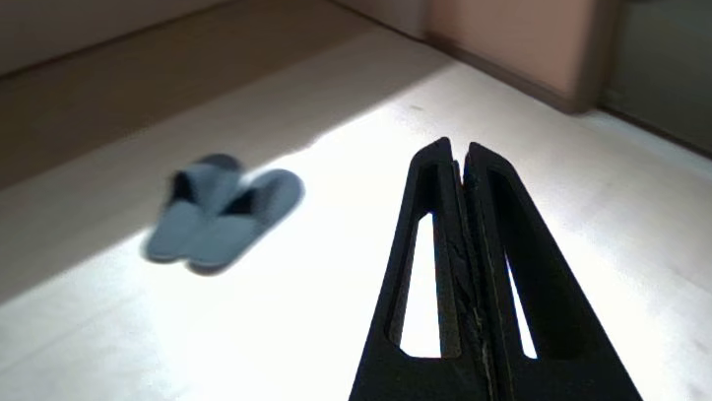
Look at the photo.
**Can you tell if the spot at [603, 67] is closer to the camera than the spot at [134, 33]?
[A] No [B] Yes**
B

**camera to the spot at [390, 116] distance pls
[A] 136 cm [B] 68 cm [C] 272 cm**
A

**Tell me the distance from the camera to the spot at [39, 63].
[A] 34 cm [B] 73 cm [C] 155 cm [D] 16 cm**
C

**Please tell me the depth of the spot at [116, 206] as seen from the camera.
[A] 61 cm [B] 32 cm [C] 117 cm**
C

**So how far away from us is the spot at [546, 20] in this picture?
[A] 134 cm [B] 92 cm**
A

**Give the depth of the spot at [706, 142] relative to the camera.
[A] 52 cm [B] 82 cm [C] 129 cm**
C

**Estimate, in the real 3D scene, the distance from the spot at [134, 33] to the spot at [706, 142].
[A] 138 cm [B] 88 cm**
A

